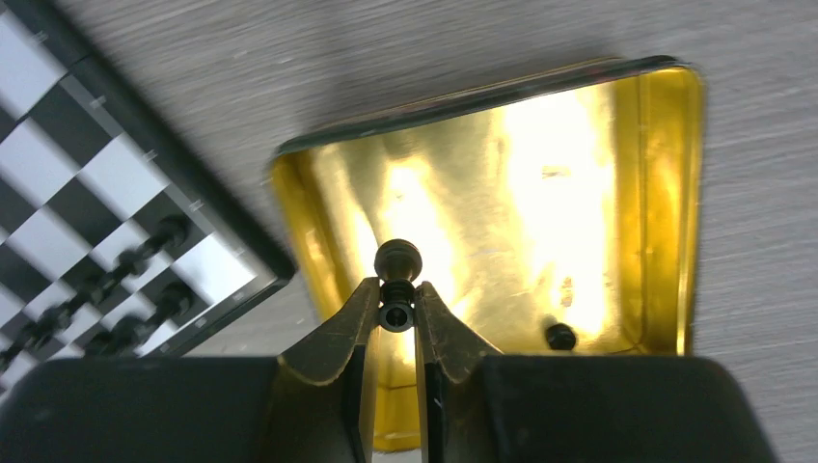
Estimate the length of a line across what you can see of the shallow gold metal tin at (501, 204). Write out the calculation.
Actual size ≈ 16.8 cm
Endpoints: (280, 203), (696, 206)
Size in the image = sqrt((696 - 280)^2 + (206 - 203)^2) = 416 px
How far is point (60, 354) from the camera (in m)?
0.25
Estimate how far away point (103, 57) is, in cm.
19.8
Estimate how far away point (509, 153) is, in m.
0.21
